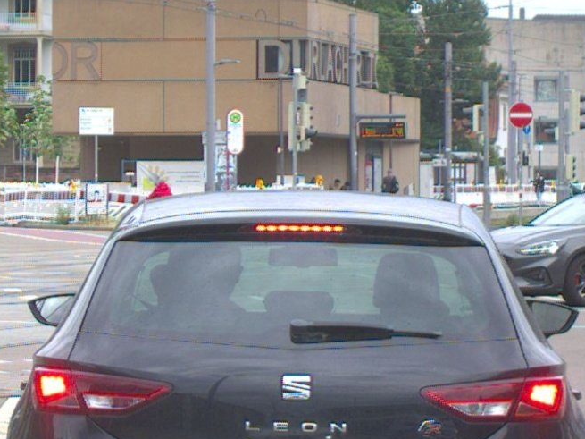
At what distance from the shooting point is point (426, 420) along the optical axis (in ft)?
27.9

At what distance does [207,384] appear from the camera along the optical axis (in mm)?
8649

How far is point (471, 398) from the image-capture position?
28.1ft

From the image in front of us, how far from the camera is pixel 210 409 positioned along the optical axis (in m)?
8.50
